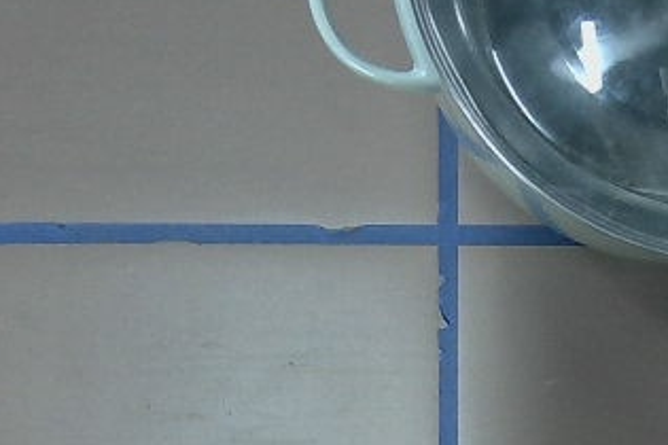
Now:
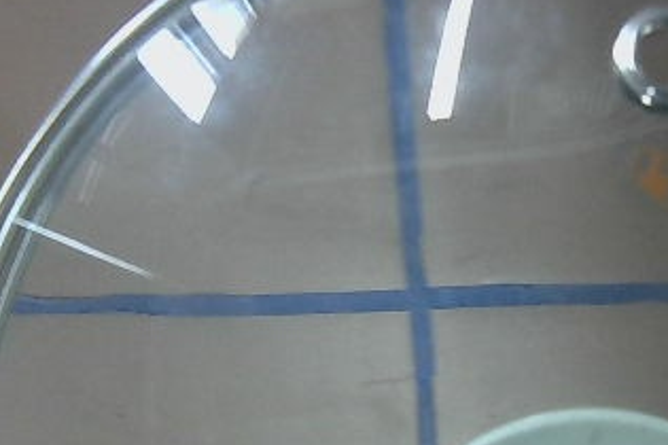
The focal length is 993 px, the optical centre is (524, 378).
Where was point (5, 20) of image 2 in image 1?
out of view
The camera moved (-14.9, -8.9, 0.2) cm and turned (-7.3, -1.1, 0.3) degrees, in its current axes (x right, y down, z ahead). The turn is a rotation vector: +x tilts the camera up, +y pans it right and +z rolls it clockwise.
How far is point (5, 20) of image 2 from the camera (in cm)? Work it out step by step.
Same point in image 1: out of view, so can't triangulate
Depth by eye ~ 43.7 cm
